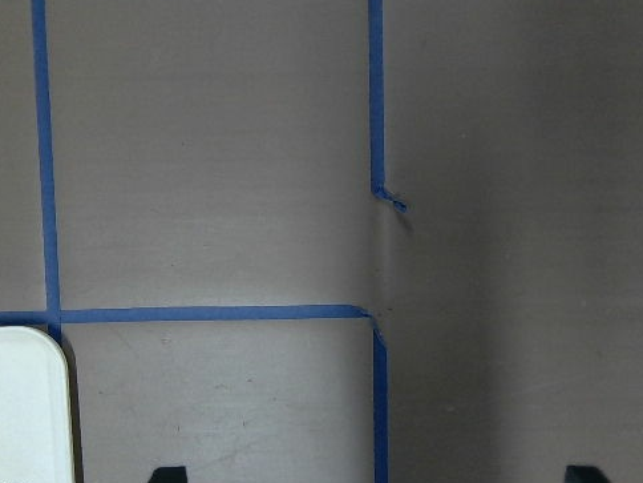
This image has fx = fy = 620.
the spot at (39, 136) to the spot at (607, 474) dist (inches): 19
depth at the spot at (490, 184) (inches): 17
dist the spot at (493, 244) to the spot at (60, 429) (inches): 14
the spot at (60, 429) observed depth (inches): 18
the spot at (462, 92) to the spot at (490, 184) dist (inches): 3
the spot at (39, 136) distance to camera (inches): 18
depth at the spot at (607, 474) (inches): 18
the spot at (462, 92) distance to camera (inches): 17
